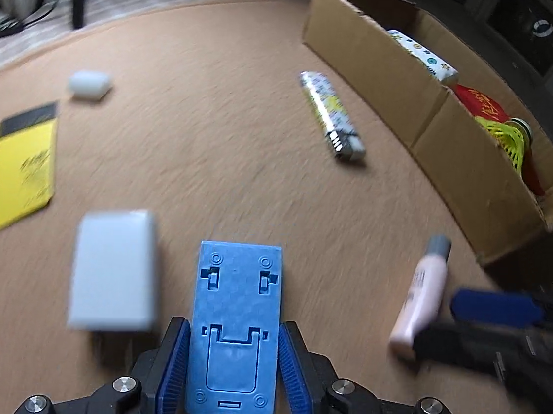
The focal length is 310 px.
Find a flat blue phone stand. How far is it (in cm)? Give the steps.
Position in the image: (237, 297)
Opposite edges: (191, 329), (278, 336)
Size in pixels = √((278 − 191)² + (336 − 329)²) = 87 px
Physical size ≈ 3.5 cm
Distance = focal length × physical size ÷ size in pixels = 310 × 3.5 ÷ 87 = 12.5 cm
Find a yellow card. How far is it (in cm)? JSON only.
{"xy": [23, 169], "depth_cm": 15.8}
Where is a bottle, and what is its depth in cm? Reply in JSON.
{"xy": [422, 302], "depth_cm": 13.2}
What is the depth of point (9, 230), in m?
0.142
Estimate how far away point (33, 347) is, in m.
0.120
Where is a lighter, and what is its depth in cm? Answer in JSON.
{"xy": [333, 122], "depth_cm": 18.8}
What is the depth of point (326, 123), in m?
0.189
